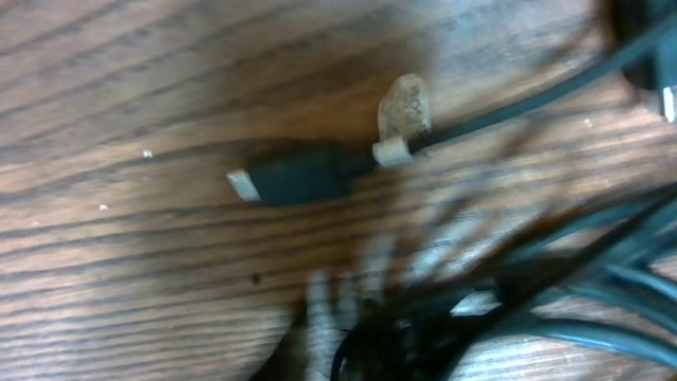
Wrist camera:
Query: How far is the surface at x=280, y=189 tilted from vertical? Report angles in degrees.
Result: 80
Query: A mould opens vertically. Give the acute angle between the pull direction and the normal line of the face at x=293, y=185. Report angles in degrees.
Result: 10
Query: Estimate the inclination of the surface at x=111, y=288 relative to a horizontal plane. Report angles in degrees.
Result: 0
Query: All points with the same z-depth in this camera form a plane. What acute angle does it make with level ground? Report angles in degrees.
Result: 21
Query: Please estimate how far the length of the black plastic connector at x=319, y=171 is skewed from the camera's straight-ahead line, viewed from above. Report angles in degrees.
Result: 75
